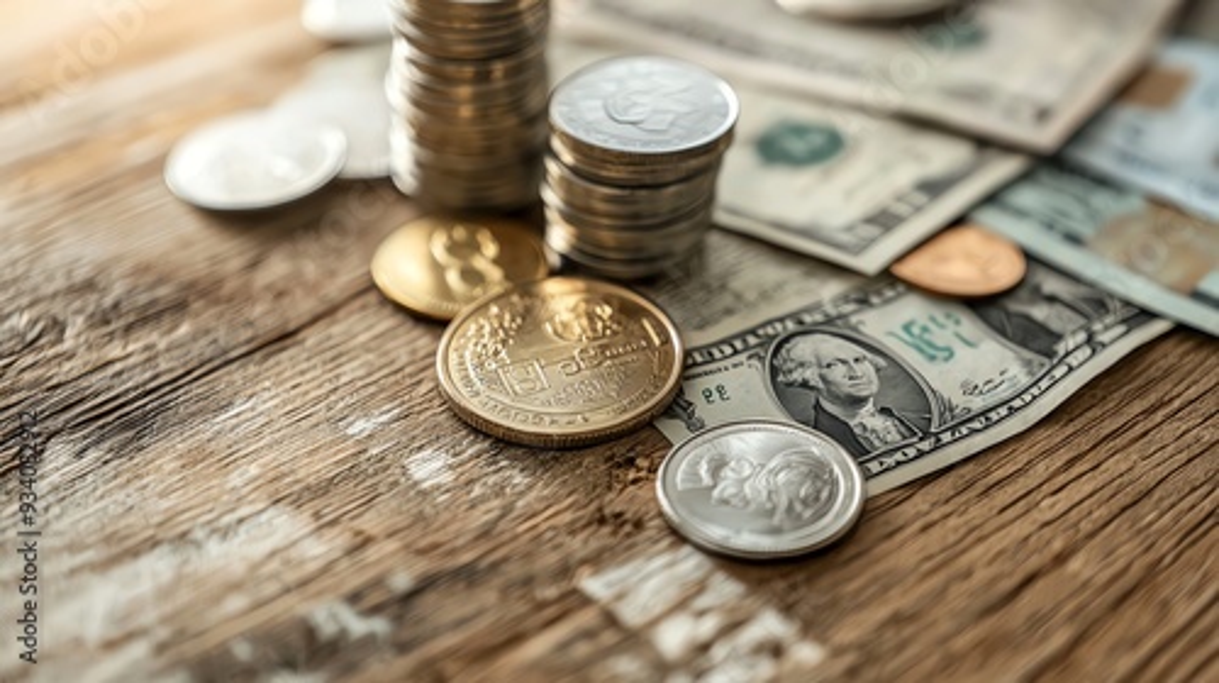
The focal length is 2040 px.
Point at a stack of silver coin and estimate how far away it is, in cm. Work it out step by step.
Position in the image: (635, 162)
Opposite edges: (596, 271), (671, 59)
Apparent span = √((671 − 596)² + (271 − 59)²) = 225 px
True span ≈ 2.9 cm
Distance from the camera = focal length × true span / apparent span = 2040 × 2.9 / 225 = 26.3 cm
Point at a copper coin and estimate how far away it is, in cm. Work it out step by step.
Position in the image: (559, 362)
Opposite edges: (437, 369), (681, 357)
Apparent span = √((681 − 437)² + (369 − 357)²) = 244 px
True span ≈ 3.0 cm
Distance from the camera = focal length × true span / apparent span = 2040 × 3.0 / 244 = 25.1 cm
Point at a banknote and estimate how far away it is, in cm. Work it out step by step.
Position in the image: (905, 367)
Opposite edges: (686, 381), (1169, 328)
Apparent span = √((1169 − 686)² + (381 − 328)²) = 486 px
True span ≈ 6.0 cm
Distance from the camera = focal length × true span / apparent span = 2040 × 6.0 / 486 = 25.2 cm
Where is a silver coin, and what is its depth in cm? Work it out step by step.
Position in the image: (761, 489)
Opposite edges: (657, 486), (864, 491)
Apparent span = √((864 − 657)² + (491 − 486)²) = 207 px
True span ≈ 2.4 cm
Distance from the camera = focal length × true span / apparent span = 2040 × 2.4 / 207 = 23.7 cm
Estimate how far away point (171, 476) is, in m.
0.239
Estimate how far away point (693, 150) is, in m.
0.253
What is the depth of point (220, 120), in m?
0.299
